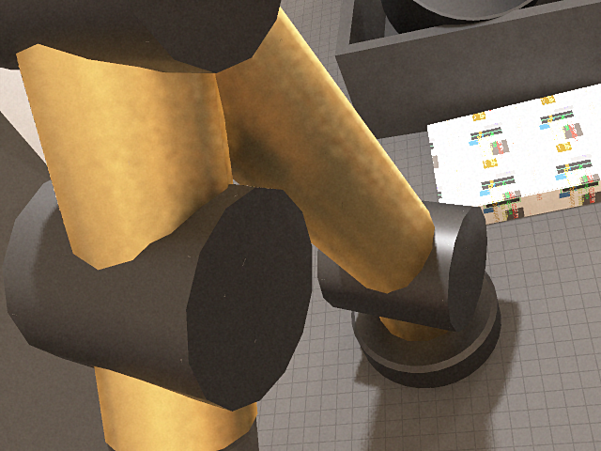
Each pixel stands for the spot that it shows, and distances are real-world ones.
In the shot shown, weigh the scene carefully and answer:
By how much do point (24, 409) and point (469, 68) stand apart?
136.4cm

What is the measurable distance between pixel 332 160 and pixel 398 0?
394 millimetres

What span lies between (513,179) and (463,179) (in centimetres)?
4.5

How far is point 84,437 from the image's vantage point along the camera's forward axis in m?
1.507

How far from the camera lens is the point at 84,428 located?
152.1cm

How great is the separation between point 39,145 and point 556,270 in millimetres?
1634

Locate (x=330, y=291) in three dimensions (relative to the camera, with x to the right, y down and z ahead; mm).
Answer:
(22, 50, 522)

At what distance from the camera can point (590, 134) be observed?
635 mm

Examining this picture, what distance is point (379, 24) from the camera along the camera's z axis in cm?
85.7

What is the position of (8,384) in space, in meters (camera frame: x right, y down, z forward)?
(-0.706, 0.385, 1.678)

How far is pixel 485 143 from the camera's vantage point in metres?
0.671

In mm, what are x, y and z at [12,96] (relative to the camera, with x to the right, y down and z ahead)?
(-737, -331, 1775)

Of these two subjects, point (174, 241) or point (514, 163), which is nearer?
point (174, 241)

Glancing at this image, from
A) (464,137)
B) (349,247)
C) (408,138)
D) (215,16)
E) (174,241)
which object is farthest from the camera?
(408,138)

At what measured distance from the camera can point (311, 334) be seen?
634 millimetres

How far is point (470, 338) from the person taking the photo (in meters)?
0.541

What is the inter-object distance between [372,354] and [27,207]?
0.335 metres

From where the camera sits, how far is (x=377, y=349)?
561 millimetres

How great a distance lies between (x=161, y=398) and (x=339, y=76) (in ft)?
2.090

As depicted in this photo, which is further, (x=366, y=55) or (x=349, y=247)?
(x=366, y=55)

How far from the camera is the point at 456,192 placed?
645 millimetres

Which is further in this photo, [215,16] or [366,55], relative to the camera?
[366,55]

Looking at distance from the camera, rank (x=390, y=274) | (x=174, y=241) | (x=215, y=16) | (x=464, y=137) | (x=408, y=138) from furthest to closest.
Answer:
(x=408, y=138)
(x=464, y=137)
(x=390, y=274)
(x=174, y=241)
(x=215, y=16)
